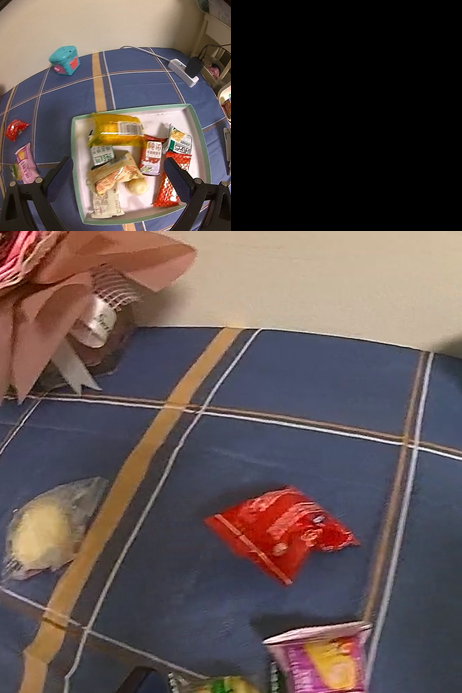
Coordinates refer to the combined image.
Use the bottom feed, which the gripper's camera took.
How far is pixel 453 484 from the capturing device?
29.5cm

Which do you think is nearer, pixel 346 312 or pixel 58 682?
pixel 58 682

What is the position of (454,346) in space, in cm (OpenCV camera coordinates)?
(23.0, -13.7, 40.0)

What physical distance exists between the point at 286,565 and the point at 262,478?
102 mm

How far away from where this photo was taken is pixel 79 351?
42.3 cm

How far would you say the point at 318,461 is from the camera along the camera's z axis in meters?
0.33

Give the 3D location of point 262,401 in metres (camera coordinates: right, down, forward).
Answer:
(0.028, -0.057, 0.394)

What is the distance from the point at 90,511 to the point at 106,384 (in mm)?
199

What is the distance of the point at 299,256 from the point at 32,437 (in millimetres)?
338

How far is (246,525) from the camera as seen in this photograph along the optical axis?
0.854ft

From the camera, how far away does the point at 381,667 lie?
220 millimetres

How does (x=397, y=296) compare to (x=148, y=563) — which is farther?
(x=397, y=296)

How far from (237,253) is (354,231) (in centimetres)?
12.8

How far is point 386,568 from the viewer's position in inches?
10.30

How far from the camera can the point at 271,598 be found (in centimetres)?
26.5

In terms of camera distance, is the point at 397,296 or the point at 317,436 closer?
the point at 317,436

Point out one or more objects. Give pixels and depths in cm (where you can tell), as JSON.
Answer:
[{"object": "red packet", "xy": [283, 530], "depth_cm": 25.4}, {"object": "pink paper bouquet", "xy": [22, 245]}, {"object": "clear-wrapped bun", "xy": [46, 530]}]

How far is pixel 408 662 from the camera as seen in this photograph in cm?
21.7
